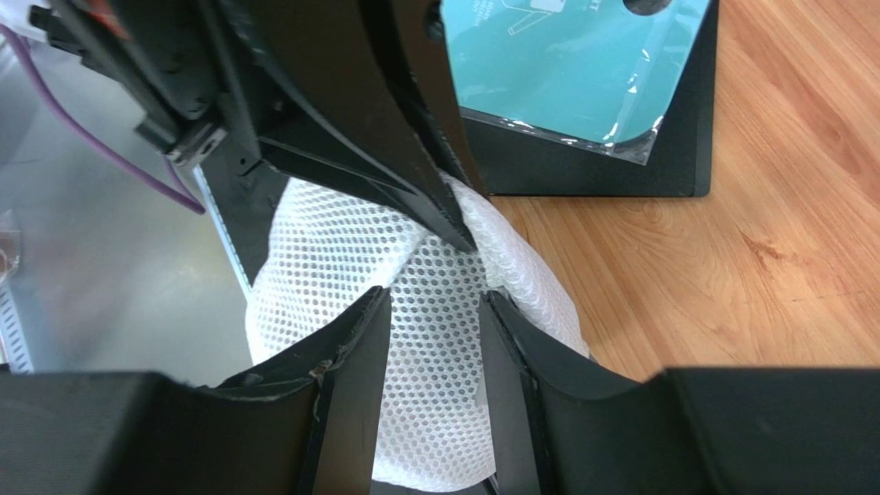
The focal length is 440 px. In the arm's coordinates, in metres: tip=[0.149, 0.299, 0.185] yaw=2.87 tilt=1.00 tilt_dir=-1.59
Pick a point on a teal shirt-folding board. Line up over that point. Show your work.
Teal shirt-folding board: at (569, 64)
Spot straight below the gripper: (454, 295)
Error right in the picture ≈ 0.036 m
Error up in the picture ≈ 0.148 m
Picture right, in the arm's axes = (cos(yaw), sin(yaw)) = (cos(2.87), sin(2.87)) = (-0.963, 0.268)
Picture up, in the arm's axes = (-sin(yaw), cos(yaw)) = (-0.268, -0.963)
Move = error right × picture right + error up × picture up = 0.036 × (-0.963, 0.268) + 0.148 × (-0.268, -0.963) = (-0.074, -0.133) m
Goal = tip + move = (0.149, 0.299) + (-0.074, -0.133) = (0.075, 0.166) m
Distance to move = √((-0.074)² + (-0.133)²) = 0.152 m
Lined up to begin with (within 0.02 m)? 0.152 ≥ 0.02, so no
